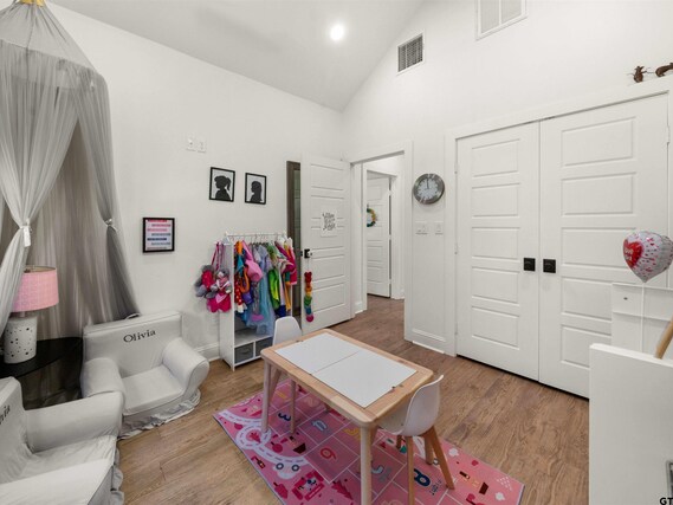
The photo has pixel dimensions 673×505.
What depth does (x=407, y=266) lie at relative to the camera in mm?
3332

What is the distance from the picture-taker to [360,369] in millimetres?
1514

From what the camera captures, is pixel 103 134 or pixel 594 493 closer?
pixel 594 493

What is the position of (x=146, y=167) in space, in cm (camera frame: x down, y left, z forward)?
(-76, 170, 243)

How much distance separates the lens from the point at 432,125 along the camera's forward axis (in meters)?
3.06

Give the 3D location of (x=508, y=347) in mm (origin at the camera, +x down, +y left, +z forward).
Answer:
(866, -1558, 2700)

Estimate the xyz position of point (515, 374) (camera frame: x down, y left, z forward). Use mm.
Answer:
(1102, -1605, 2673)

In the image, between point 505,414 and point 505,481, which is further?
point 505,414

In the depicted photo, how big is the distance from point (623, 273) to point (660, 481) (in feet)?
5.09

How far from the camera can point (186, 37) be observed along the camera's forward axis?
2530 mm

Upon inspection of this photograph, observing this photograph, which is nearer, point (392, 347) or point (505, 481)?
point (505, 481)

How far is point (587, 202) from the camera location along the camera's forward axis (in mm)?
2265

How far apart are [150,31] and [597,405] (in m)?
3.86

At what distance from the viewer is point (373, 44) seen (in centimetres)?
333

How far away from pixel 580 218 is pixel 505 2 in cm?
198

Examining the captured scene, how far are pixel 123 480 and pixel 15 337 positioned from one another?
1.00m

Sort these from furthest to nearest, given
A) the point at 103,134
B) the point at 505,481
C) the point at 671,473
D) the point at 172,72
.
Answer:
the point at 172,72
the point at 103,134
the point at 505,481
the point at 671,473

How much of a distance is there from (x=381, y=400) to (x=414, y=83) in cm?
324

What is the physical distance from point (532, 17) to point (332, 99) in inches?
85.5

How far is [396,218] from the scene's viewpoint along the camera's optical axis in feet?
17.8

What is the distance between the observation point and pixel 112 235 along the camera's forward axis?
2.00m

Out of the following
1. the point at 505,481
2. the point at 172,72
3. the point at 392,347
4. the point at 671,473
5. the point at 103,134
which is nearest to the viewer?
the point at 671,473

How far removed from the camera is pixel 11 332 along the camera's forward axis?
4.92 feet
